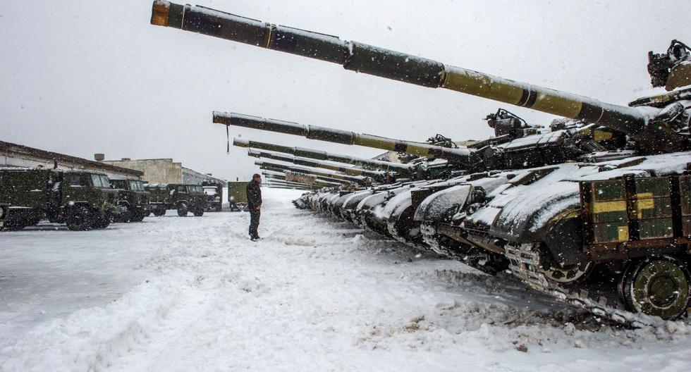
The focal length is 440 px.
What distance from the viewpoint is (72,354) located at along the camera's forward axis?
2598mm

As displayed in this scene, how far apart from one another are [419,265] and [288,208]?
75.9 ft

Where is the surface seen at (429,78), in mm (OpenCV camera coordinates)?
(664, -848, 3492)

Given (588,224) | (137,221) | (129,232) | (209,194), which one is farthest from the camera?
(209,194)

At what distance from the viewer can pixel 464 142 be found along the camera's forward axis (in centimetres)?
3600

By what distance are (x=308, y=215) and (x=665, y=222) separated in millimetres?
16975

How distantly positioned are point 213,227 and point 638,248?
1099cm

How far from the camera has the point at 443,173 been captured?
8750 mm

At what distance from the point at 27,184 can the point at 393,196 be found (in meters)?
10.2

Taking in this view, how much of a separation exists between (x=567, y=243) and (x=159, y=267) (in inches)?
185

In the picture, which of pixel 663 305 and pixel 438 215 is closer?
pixel 663 305

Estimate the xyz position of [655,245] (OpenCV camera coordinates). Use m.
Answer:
(2.18, 0.42, 3.11)

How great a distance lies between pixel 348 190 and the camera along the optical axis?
12336mm

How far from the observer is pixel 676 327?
3033mm

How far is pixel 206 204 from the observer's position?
926 inches

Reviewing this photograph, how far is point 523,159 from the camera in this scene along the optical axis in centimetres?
587

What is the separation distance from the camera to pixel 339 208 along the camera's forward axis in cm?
1048

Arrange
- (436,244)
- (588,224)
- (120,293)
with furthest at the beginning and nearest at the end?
(436,244), (120,293), (588,224)

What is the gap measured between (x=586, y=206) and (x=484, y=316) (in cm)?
118

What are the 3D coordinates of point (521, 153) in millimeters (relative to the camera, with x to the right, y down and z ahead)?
(2344, -437, 5902)

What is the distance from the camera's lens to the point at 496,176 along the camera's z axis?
5.09 metres

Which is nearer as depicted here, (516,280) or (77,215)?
(516,280)

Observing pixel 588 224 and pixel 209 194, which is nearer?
pixel 588 224
